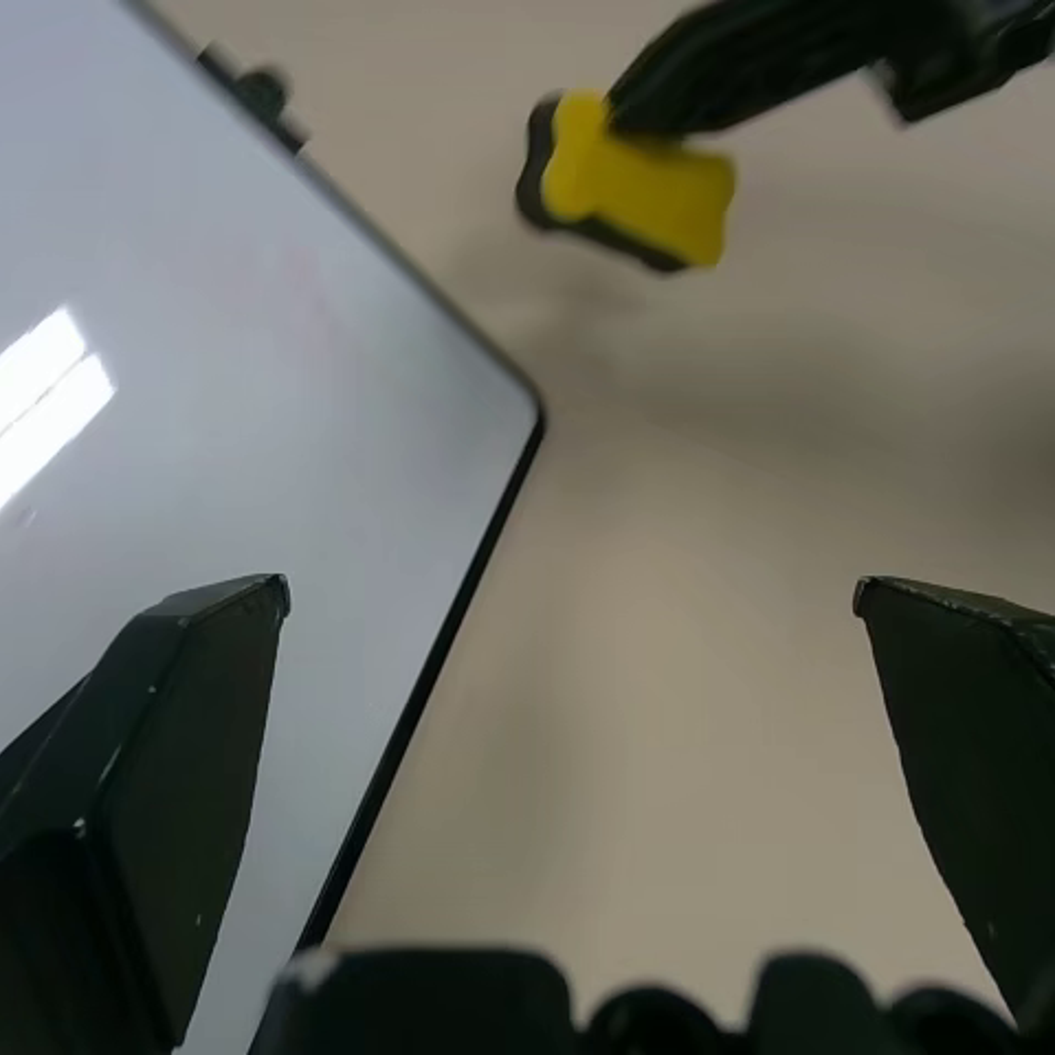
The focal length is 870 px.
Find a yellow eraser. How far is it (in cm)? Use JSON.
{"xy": [649, 198], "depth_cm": 23.6}
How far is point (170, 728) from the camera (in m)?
0.07
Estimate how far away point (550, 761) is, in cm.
20.8
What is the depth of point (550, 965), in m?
0.06
